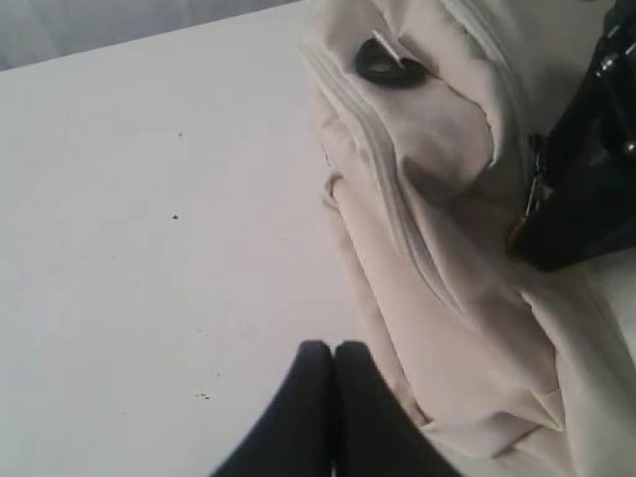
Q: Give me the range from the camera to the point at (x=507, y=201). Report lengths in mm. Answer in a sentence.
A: The point at (x=507, y=201) sits about 302 millimeters away.
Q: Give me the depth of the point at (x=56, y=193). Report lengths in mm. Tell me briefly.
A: Around 527 millimeters.
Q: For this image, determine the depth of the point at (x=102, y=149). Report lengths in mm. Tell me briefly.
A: 557 millimeters, roughly.
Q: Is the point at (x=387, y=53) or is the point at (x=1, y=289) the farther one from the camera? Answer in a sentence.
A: The point at (x=1, y=289), it's more distant.
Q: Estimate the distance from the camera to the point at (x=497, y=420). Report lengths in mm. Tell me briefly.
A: Roughly 324 millimeters.
